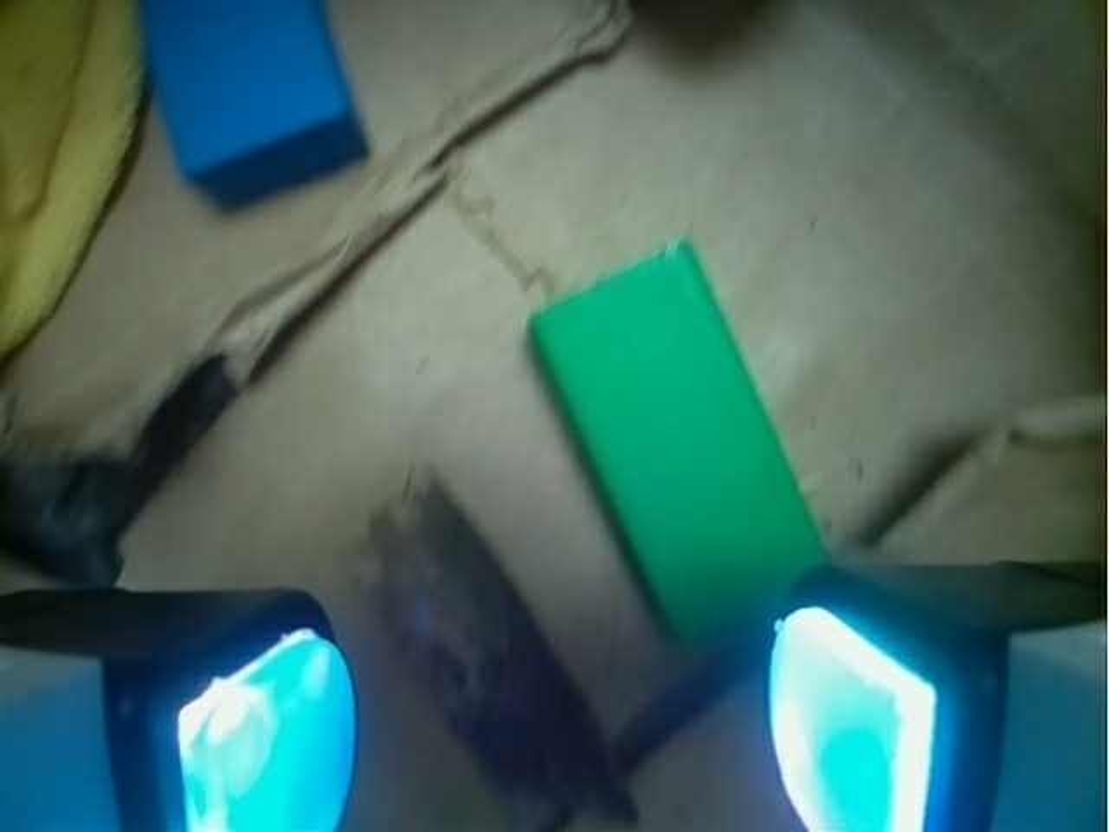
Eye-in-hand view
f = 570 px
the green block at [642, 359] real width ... 1in.
